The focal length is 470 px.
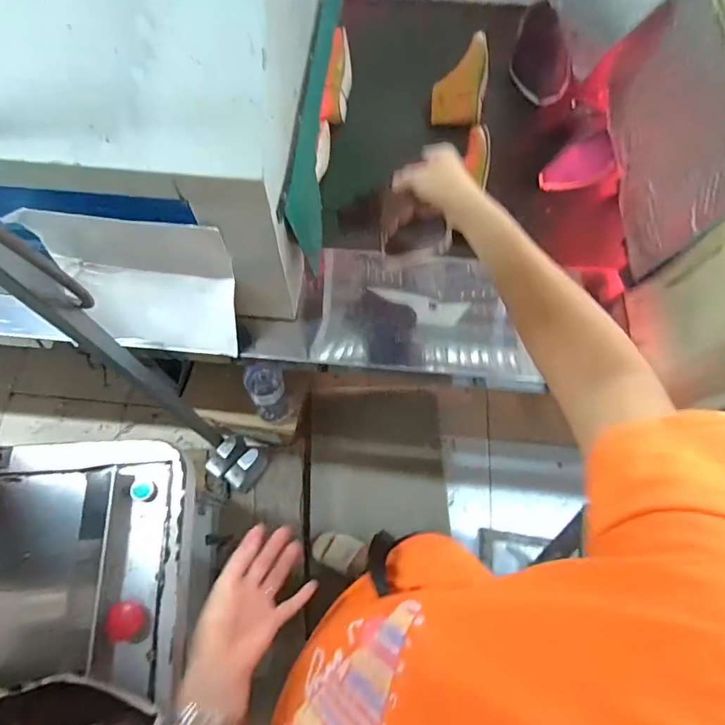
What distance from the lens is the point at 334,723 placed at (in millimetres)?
325

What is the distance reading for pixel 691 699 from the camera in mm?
178

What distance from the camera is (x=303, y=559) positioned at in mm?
1295

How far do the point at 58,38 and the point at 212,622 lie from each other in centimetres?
58.6

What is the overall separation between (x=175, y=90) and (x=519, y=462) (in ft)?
4.631

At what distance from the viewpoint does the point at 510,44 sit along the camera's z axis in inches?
42.83

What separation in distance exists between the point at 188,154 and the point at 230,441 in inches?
37.78

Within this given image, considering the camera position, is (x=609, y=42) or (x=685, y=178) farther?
(x=609, y=42)

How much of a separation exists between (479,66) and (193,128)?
2.600 feet

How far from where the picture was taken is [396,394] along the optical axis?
58.51 inches

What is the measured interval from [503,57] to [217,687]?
129.5 centimetres

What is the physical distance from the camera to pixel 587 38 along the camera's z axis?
3.033 feet

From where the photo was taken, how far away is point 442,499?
4.709 feet

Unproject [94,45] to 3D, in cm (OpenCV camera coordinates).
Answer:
(-27.3, -32.2, 45.8)

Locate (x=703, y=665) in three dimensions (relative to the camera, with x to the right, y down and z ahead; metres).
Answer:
(0.124, 0.110, 0.182)

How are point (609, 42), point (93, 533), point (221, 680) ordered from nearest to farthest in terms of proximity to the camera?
1. point (221, 680)
2. point (93, 533)
3. point (609, 42)

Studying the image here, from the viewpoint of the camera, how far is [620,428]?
1.085ft

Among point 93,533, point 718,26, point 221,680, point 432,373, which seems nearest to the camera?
point 221,680

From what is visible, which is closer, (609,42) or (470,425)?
(609,42)

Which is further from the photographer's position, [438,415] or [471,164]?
[438,415]

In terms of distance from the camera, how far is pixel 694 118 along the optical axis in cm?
71.0

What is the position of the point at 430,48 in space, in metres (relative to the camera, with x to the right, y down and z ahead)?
(0.167, -0.786, 1.168)

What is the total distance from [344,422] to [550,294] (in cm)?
110.2
